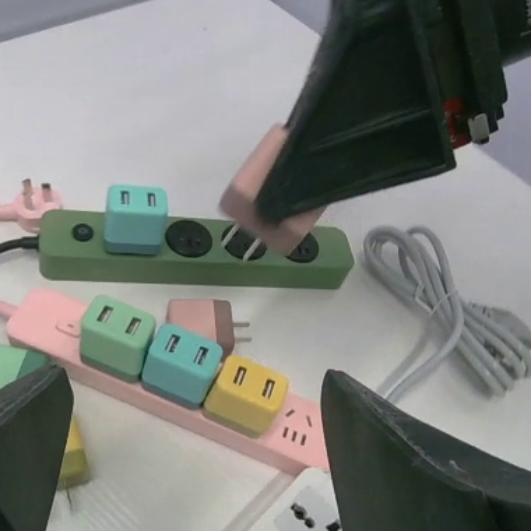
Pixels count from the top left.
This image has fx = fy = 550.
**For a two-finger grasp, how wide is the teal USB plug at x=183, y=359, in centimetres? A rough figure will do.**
approximately 4 cm

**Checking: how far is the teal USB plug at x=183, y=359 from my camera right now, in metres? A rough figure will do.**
approximately 0.31 m

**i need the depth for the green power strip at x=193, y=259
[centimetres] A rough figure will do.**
approximately 41 cm

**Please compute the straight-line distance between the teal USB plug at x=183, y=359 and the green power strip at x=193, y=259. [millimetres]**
approximately 123 mm

